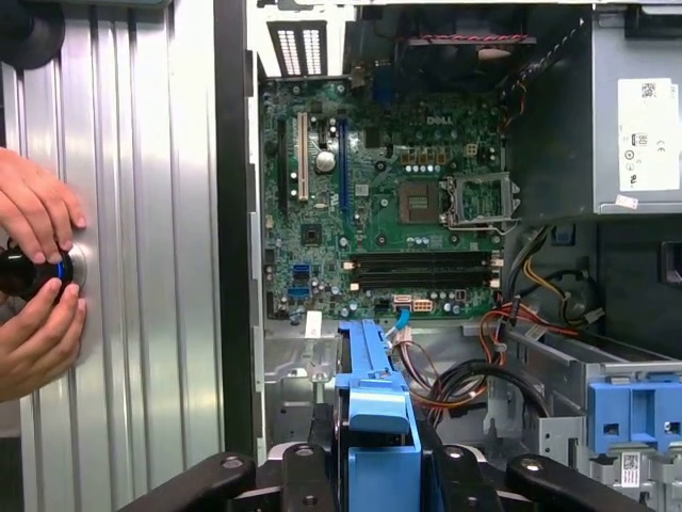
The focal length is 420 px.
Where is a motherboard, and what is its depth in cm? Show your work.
Position in the image: (389, 200)
Opposite edges: (388, 106), (388, 316)
Span in pixels = 316 - 106 = 210 px
Real span ≈ 21.5 cm
Depth = focal length · real span / span in pixels = 420 · 21.5 / 210 = 43.0 cm
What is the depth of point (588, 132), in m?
0.297
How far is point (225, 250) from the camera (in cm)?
27.5
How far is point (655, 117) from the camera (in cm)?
29.1
